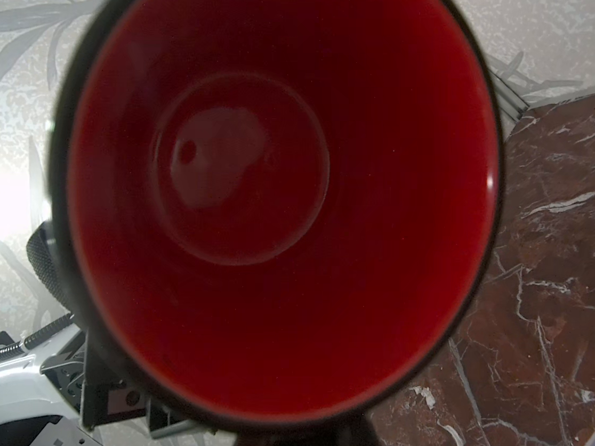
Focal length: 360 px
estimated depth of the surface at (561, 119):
21.5 inches.
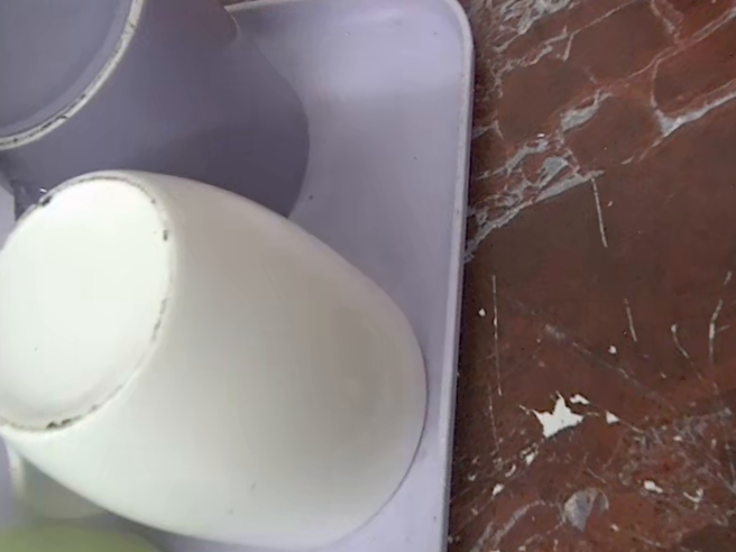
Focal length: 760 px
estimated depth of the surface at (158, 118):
8.3 inches.
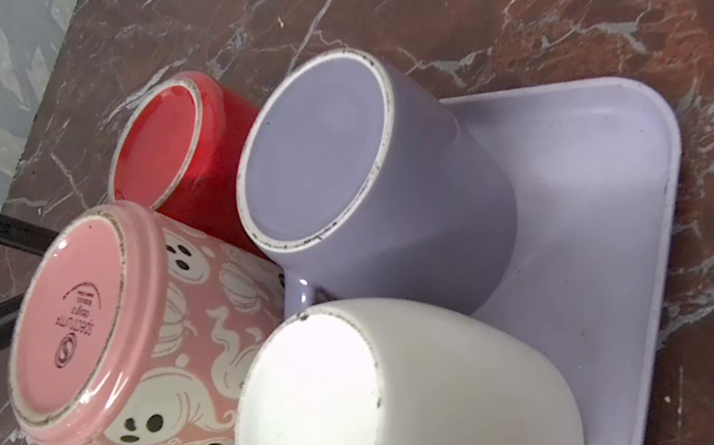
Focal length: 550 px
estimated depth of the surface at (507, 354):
5.7 inches.
